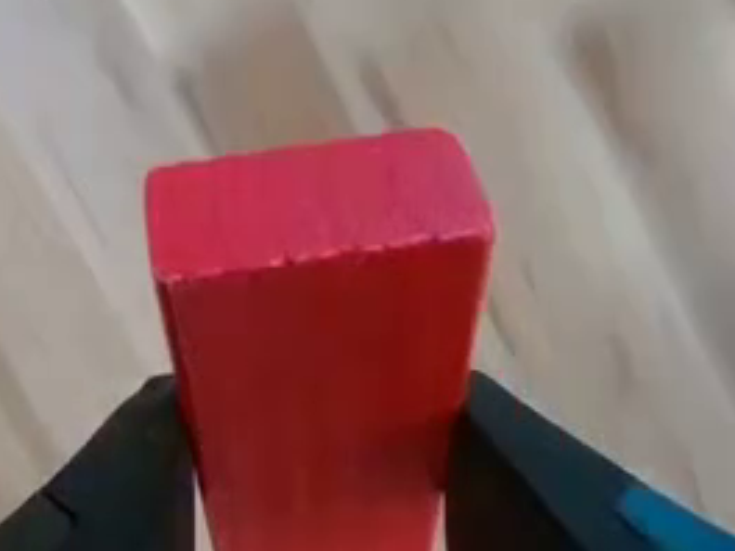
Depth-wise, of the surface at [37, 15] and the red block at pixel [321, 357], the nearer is the red block at pixel [321, 357].
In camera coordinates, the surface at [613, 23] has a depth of 242 millimeters.
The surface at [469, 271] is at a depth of 82 millimeters.
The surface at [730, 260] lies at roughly 255 millimeters from the camera.
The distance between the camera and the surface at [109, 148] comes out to 233 millimeters.
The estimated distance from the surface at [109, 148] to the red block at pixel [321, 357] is 167 millimeters.
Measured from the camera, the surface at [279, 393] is 88 millimeters away.
